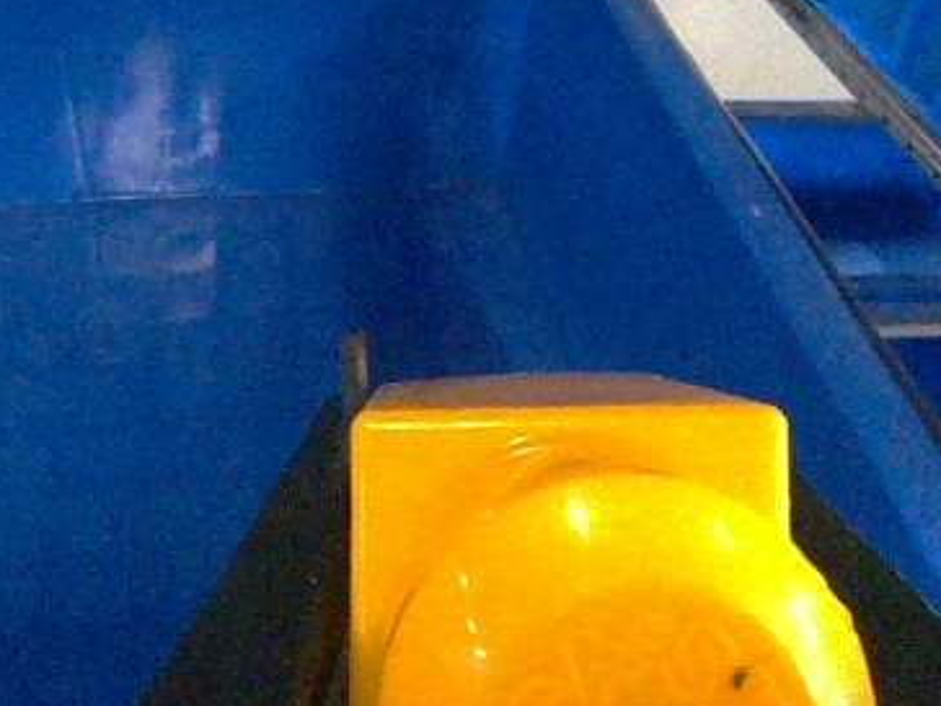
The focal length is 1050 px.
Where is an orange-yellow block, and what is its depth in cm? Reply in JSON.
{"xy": [590, 611], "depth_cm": 5.9}
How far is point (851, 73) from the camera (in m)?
0.846
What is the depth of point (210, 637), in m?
0.066
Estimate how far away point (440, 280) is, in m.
0.534
